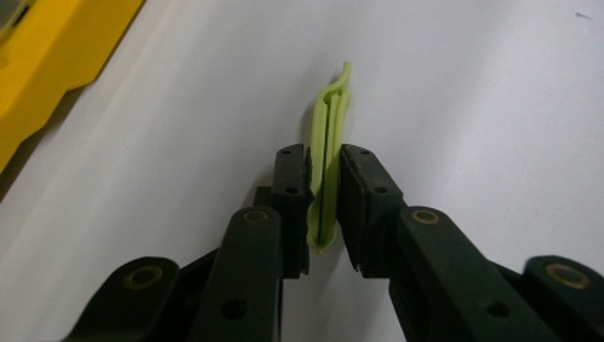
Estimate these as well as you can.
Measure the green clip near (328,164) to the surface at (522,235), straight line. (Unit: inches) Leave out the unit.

3

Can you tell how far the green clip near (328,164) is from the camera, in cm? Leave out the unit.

10

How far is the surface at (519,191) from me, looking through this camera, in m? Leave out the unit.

0.11

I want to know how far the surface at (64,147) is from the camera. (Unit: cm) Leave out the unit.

13

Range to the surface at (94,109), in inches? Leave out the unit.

5

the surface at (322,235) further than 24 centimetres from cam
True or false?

False

